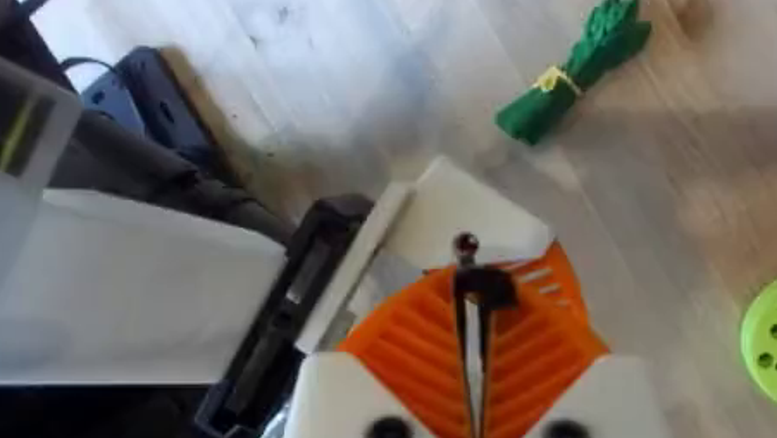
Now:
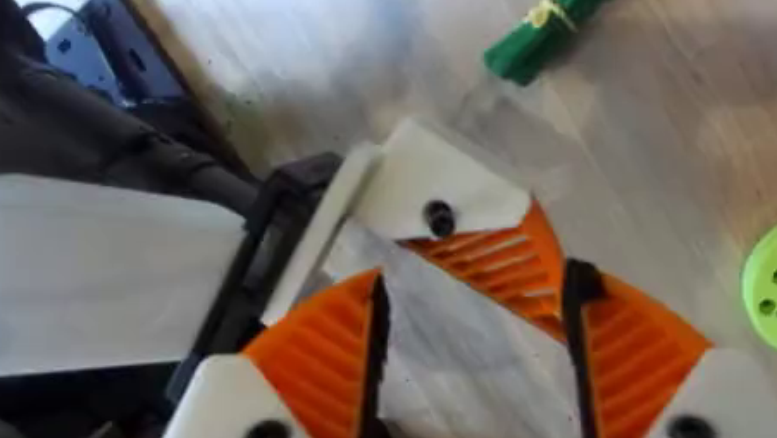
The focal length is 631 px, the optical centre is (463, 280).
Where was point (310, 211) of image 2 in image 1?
[349, 239]
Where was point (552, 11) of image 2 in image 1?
[559, 77]
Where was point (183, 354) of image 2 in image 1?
[218, 377]
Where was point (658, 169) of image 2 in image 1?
[658, 226]
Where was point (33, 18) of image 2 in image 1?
[71, 71]
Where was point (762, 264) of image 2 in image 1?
[759, 319]
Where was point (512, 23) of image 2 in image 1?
[522, 90]
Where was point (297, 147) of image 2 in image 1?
[313, 197]
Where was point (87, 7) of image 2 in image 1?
[122, 63]
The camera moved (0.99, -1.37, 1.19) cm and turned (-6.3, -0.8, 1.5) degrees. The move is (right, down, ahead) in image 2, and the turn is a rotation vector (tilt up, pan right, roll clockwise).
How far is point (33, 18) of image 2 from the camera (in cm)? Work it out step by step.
Match in image 1: (71, 71)
Lens distortion: small
Corrected for the turn = (71, 71) rotated by (6.3, 0.8, -1.5) degrees = (60, 4)
Disparity in x = 60 - 33 = 27 px
Pixels from centre = 60 - 463 = -403 px
Depth = (focal length * move right - pixels from centre * move ahead) / disparity = (631 * 0.99 - (-403) * 1.19) / 27 = (624.69 - (-479.57)) / 27 = 1104.26 / 27 = 40.9 cm
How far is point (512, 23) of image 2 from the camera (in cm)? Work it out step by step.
Match in image 1: (522, 90)
Lens distortion: small
Corrected for the turn = (522, 90) rotated by (6.3, 0.8, -1.5) degrees = (527, 9)
Disparity in x = 527 - 512 = 15 px
Pixels from centre = 527 - 463 = 64 px
Depth = (focal length * move right - pixels from centre * move ahead) / disparity = (631 * 0.99 - 64 * 1.19) / 15 = (624.69 - 76.16) / 15 = 548.53 / 15 = 36.6 cm
